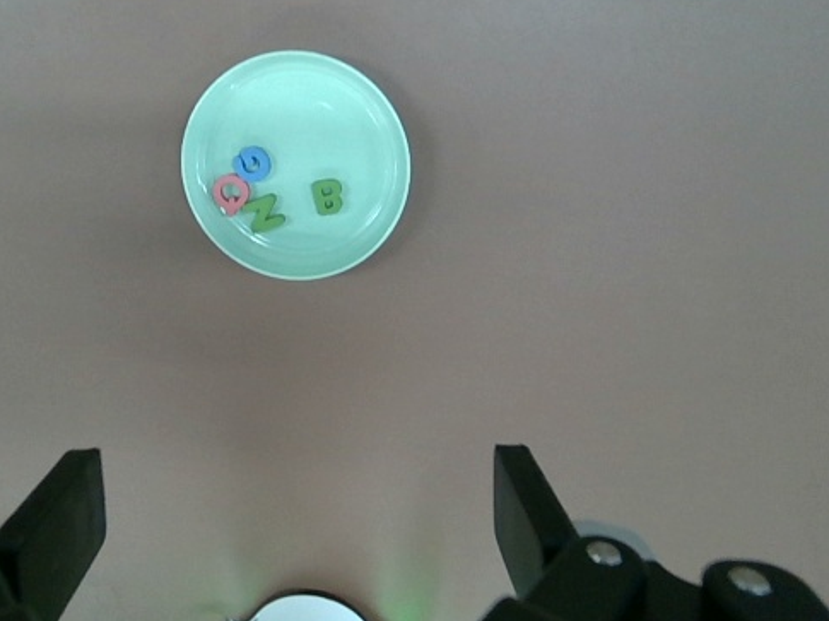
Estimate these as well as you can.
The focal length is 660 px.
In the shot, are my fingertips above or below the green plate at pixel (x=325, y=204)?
In the shot, the fingertips are below the green plate at pixel (x=325, y=204).
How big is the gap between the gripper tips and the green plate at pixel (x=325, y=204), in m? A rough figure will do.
The fingertips are 0.43 metres from the green plate at pixel (x=325, y=204).
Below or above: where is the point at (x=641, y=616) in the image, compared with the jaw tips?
In the image, the point at (x=641, y=616) is below the jaw tips.
